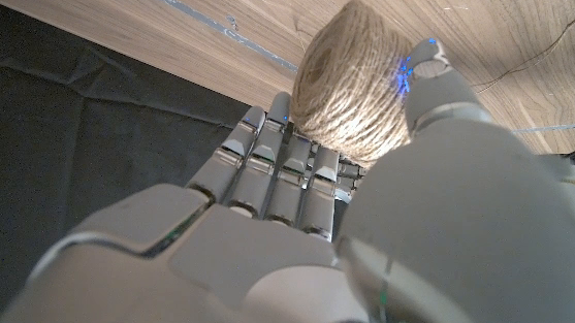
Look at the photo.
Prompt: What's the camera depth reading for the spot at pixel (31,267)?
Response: 17.5 inches

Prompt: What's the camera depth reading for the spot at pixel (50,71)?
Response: 18.3 inches

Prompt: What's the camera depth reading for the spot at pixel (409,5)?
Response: 10.4 inches

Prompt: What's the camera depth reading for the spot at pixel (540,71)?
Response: 12.7 inches

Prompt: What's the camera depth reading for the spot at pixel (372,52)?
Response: 4.0 inches

